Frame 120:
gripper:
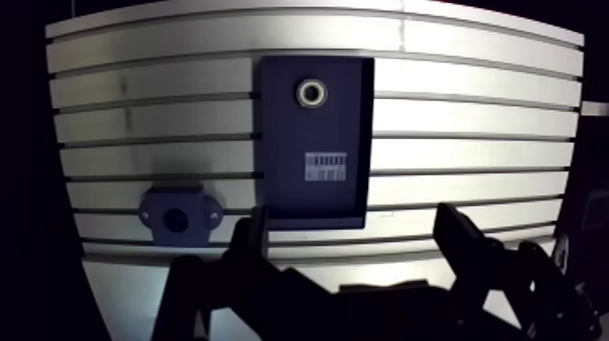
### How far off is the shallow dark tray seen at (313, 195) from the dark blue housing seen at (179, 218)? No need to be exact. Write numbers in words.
Eighteen centimetres

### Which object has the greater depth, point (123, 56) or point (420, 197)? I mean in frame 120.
Point (420, 197)

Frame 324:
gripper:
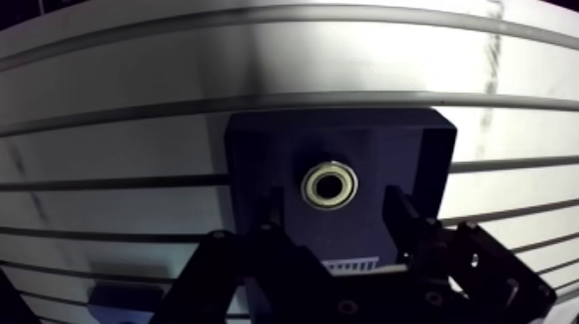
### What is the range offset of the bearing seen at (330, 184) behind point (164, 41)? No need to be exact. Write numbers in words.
Three centimetres

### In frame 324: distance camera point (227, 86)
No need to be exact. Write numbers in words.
Eighteen centimetres

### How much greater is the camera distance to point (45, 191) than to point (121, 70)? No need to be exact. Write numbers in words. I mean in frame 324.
Four centimetres

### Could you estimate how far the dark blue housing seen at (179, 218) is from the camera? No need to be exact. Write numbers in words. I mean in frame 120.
Forty-four centimetres

